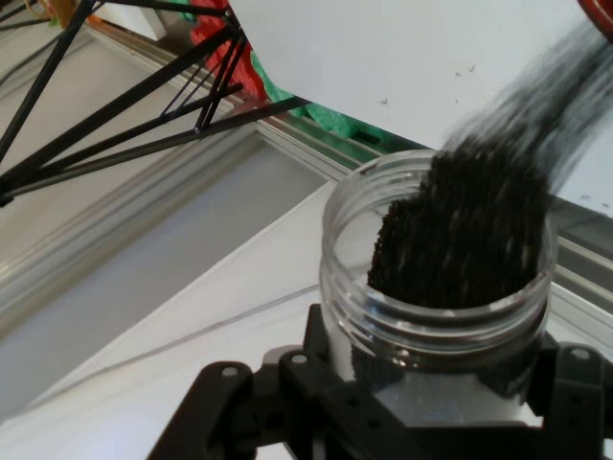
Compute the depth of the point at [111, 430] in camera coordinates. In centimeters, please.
approximately 73.6 centimetres

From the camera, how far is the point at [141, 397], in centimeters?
approximately 75.9 centimetres

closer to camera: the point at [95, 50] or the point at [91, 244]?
the point at [91, 244]

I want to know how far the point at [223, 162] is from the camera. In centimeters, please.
approximately 112.1 centimetres

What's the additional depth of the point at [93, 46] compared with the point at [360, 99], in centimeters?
approximately 151.7 centimetres

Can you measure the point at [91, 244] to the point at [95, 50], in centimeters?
approximately 129.8 centimetres

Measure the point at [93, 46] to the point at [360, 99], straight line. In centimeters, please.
approximately 180.9 centimetres

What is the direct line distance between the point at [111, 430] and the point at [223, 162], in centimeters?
approximately 55.0 centimetres

